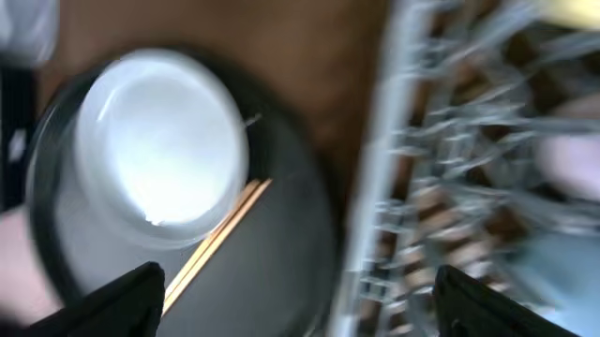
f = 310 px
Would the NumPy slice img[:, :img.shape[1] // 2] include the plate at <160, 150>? yes
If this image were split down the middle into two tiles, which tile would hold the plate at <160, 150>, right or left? left
